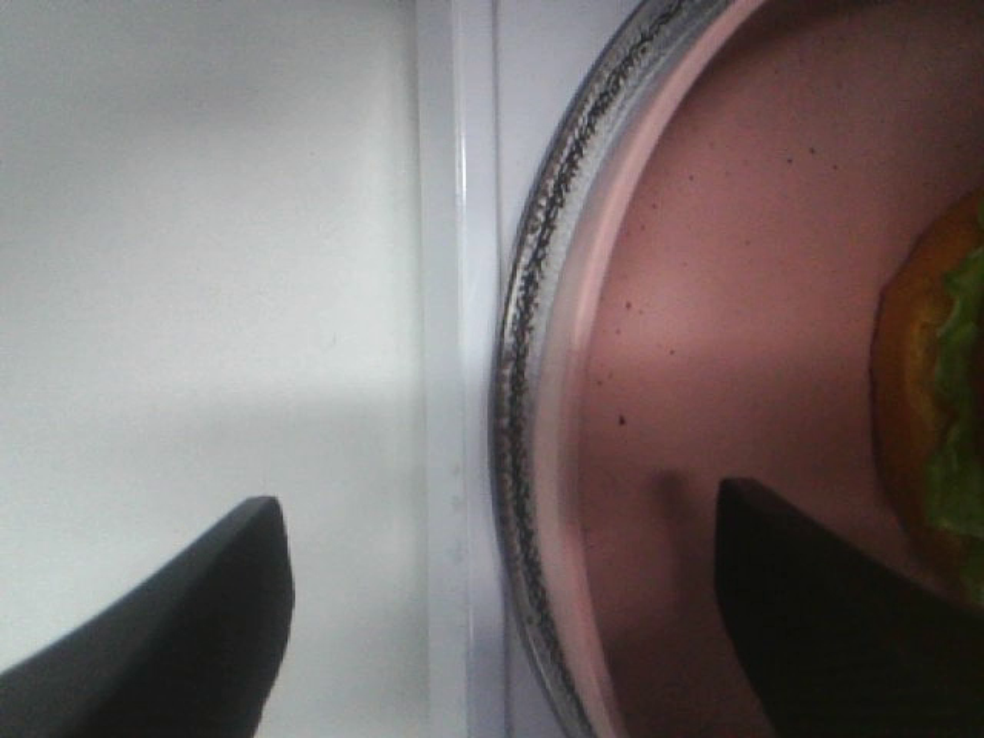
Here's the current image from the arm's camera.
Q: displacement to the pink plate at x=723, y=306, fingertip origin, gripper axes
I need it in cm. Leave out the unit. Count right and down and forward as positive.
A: 4.9, -2.2, 5.0
